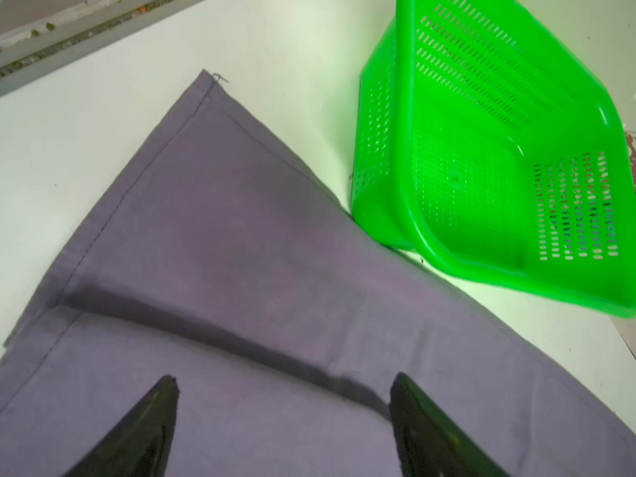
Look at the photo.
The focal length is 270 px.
Is the gripper pointing at the cloth at (x=219, y=280) tightly enough, meaning within 1 inch? (yes/no)
No

Determine if the green plastic basket at (x=495, y=183) is positioned left of the end effector. (yes/no)
No

Tool tip moves 3 inches along its heading. Still short of the cloth at (x=219, y=280) afterwards? (yes/no)
Yes

